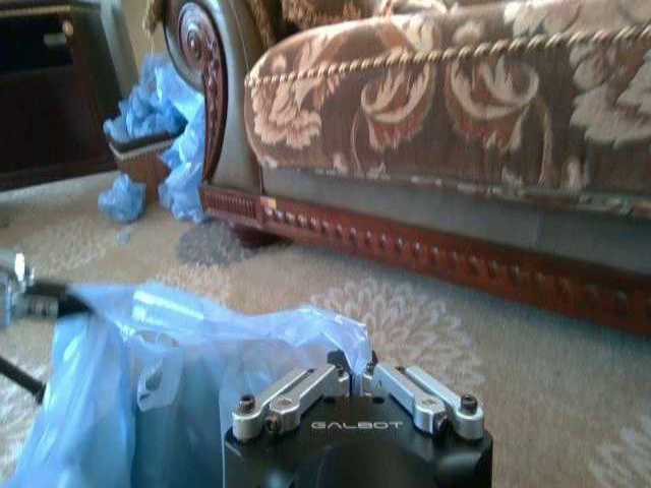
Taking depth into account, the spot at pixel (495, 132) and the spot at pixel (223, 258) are 80.3 centimetres apart.
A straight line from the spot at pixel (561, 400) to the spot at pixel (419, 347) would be 25.7 centimetres long.
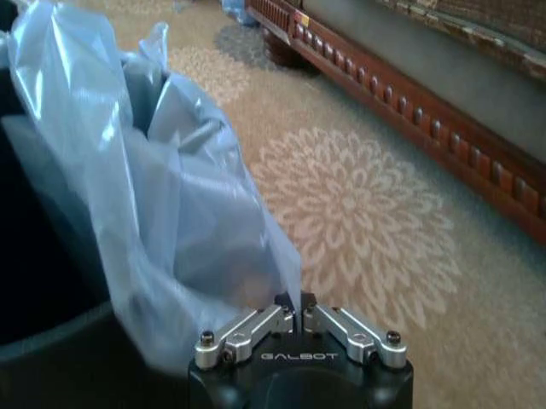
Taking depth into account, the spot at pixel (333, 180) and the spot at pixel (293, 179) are 9.1 centimetres apart.
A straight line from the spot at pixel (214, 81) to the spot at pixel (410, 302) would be 66.1 centimetres long.
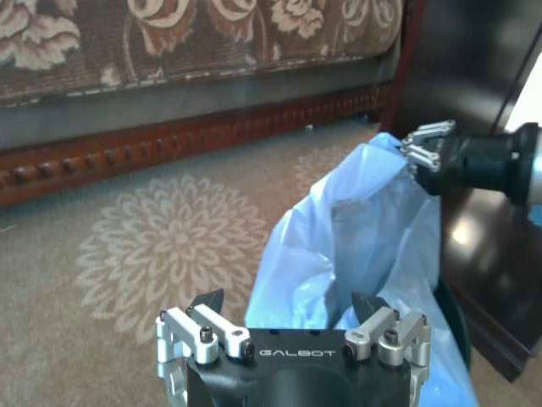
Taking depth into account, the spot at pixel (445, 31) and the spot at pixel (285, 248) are 54.4 centimetres apart.
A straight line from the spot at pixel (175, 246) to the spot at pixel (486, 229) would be 68.1 centimetres long.
